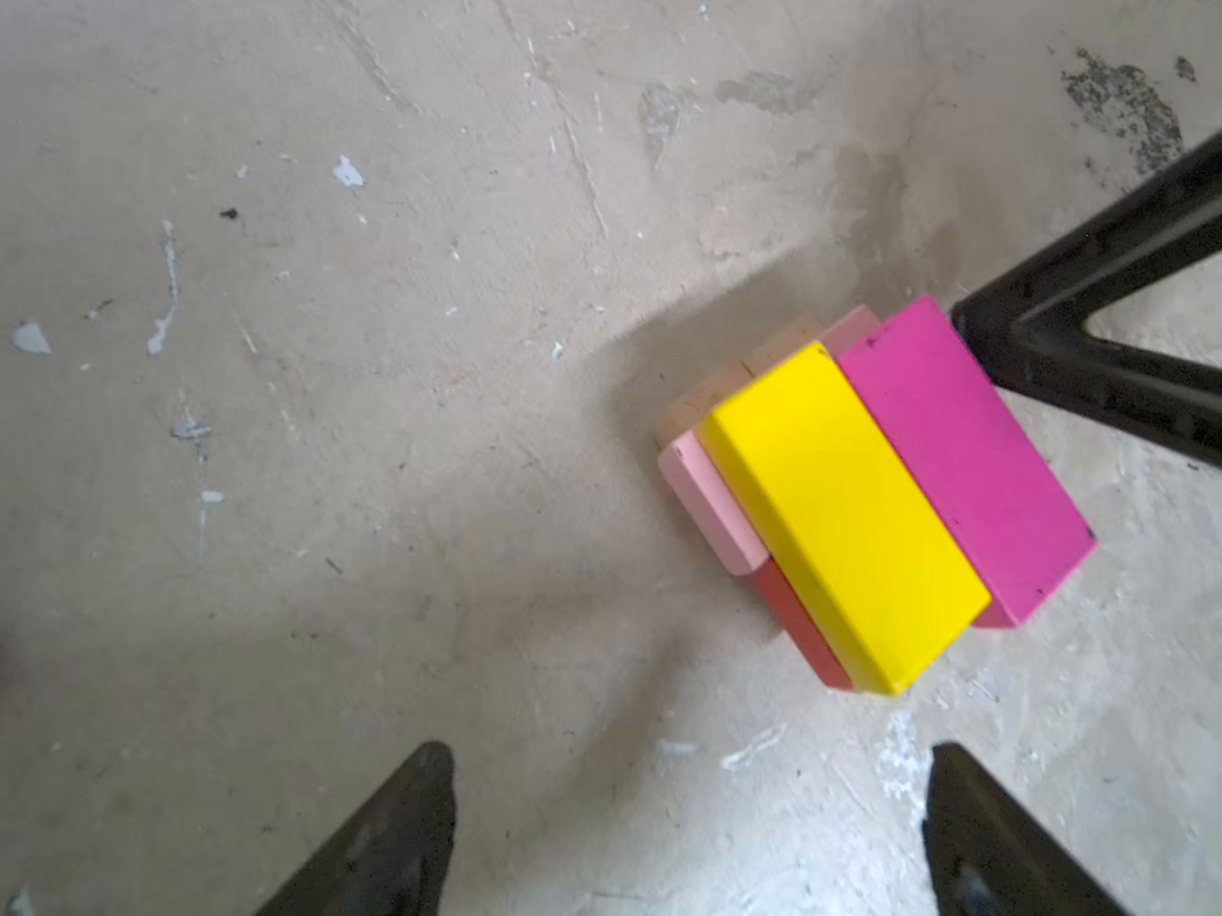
Operator: Tell me the actual length of the yellow brick near 880,574.
Robot: About 58 mm
Operator: Would you mind estimating how wide the yellow brick near 880,574 is?
Robot: About 31 mm
Operator: Guess how far the yellow brick near 880,574 is from the lens.
Robot: About 114 mm
Operator: Compute the depth of the pink brick near 996,495 in camera coordinates.
Robot: About 125 mm
